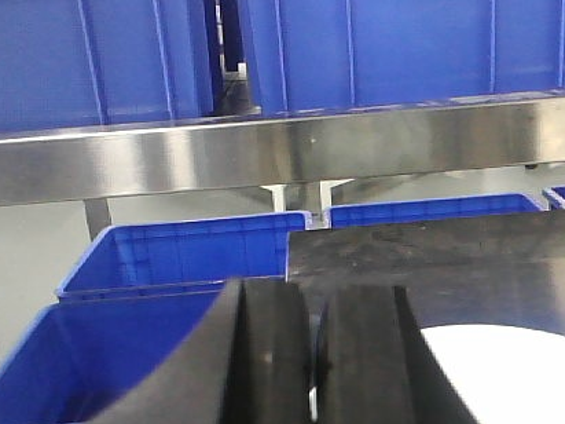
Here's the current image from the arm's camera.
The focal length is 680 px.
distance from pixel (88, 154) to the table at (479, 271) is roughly 349 mm
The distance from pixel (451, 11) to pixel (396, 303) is 576 mm.
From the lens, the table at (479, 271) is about 514 mm away.
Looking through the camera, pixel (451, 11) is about 626 mm away.
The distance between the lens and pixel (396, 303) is 106 mm.
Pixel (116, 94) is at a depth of 641 mm.
